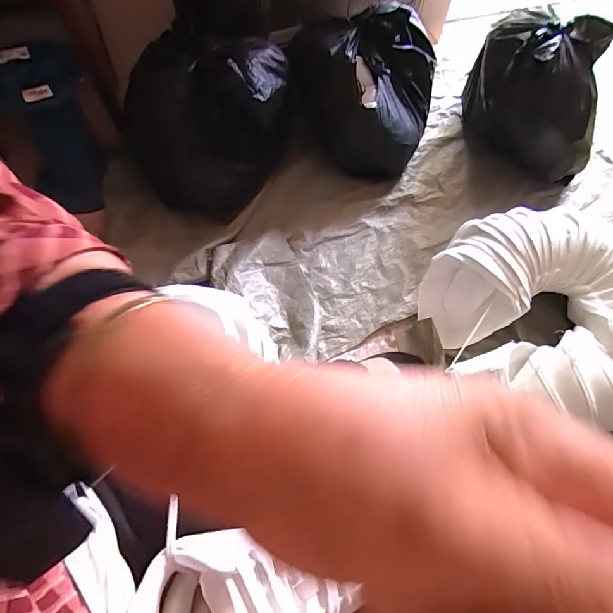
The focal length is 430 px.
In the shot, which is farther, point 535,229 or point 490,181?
point 490,181

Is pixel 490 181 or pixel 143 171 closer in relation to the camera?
pixel 143 171

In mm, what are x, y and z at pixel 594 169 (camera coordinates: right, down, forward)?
(821, -390, 1212)

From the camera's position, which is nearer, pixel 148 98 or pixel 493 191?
pixel 148 98

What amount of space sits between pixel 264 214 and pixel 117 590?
97.7cm

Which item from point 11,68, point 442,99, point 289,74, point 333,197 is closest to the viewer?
point 11,68

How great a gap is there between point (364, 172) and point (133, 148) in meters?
0.569

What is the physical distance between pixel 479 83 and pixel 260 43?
58.9 centimetres

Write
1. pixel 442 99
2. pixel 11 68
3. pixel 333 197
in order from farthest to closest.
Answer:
pixel 442 99 → pixel 333 197 → pixel 11 68

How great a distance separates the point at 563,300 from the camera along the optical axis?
0.958m

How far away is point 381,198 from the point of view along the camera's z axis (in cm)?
111.0

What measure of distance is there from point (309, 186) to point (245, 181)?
193 millimetres

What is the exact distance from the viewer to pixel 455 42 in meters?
1.421

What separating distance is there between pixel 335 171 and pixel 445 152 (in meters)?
0.331

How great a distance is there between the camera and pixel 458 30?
144.0cm

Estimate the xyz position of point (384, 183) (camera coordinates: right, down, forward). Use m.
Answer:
(0.208, -0.329, 1.147)

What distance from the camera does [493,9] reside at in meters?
1.530

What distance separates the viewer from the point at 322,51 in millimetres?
963

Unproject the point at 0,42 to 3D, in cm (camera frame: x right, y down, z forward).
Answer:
(-64.7, -55.9, 92.3)

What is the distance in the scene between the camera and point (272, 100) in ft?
3.012

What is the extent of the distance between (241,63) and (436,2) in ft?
2.837

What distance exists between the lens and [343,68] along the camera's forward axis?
97.4 centimetres

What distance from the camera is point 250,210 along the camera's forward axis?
1.124m
